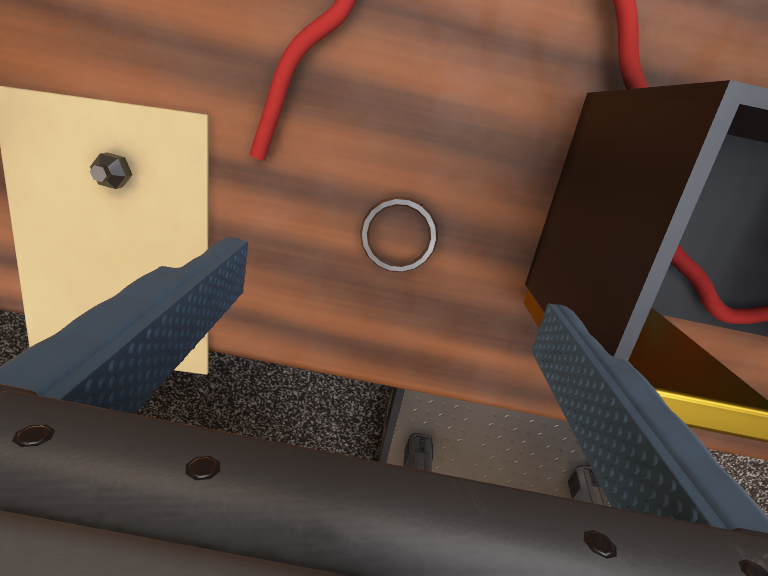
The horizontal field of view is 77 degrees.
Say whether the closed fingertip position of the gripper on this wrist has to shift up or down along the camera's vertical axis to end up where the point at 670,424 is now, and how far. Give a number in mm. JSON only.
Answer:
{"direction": "down", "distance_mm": 32}

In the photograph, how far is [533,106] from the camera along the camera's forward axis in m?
0.28

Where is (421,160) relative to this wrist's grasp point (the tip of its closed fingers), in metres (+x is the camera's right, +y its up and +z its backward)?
(0.019, 0.082, -0.086)

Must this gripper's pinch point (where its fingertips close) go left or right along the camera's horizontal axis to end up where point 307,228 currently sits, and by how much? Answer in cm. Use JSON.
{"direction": "left", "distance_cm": 5.4}

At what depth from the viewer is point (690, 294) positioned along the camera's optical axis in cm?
31.1

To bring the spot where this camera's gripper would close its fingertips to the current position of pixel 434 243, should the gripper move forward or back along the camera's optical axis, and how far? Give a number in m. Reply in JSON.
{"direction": "forward", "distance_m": 0.097}

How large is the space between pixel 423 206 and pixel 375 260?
46 mm

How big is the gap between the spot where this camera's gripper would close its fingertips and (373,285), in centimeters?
11.6

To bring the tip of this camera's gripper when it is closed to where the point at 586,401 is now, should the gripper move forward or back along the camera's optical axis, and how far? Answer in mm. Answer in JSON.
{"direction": "back", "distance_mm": 53}

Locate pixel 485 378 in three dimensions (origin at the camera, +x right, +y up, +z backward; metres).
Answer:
(0.073, -0.065, -0.345)

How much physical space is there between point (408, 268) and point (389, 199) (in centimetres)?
4.6

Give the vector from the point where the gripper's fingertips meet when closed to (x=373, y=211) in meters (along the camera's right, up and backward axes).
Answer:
(-0.011, 0.052, -0.092)

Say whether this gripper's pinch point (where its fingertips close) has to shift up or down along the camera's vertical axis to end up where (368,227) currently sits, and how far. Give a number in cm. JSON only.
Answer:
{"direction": "up", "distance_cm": 4.2}

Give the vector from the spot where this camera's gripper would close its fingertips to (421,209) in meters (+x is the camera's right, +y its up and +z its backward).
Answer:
(0.019, 0.053, -0.090)

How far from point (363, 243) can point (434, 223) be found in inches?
1.83

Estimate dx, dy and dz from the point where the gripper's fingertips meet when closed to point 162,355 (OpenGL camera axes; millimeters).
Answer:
(-67, -15, 72)

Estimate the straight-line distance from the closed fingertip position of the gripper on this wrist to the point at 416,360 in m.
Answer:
0.14

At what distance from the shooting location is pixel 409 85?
28.0 centimetres

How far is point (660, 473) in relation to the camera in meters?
0.11

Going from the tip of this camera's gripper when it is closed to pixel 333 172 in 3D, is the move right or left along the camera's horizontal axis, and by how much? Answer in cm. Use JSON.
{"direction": "left", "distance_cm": 3.6}
